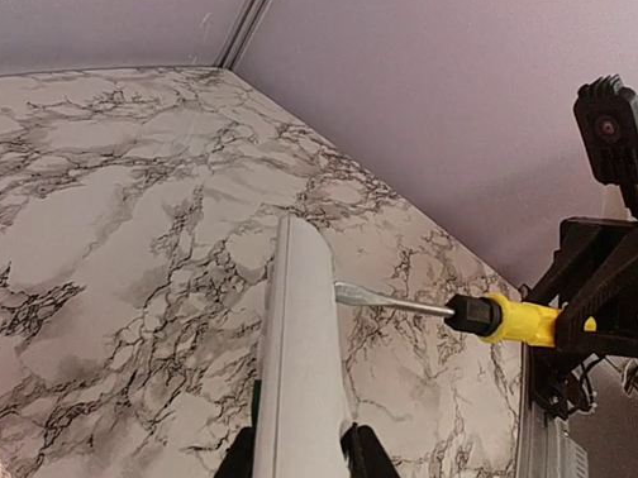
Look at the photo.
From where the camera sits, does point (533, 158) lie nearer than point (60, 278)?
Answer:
no
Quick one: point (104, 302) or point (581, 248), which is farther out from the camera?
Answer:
point (104, 302)
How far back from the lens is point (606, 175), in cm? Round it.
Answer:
19
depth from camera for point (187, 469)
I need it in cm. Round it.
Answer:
22
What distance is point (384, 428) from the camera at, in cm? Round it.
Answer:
32
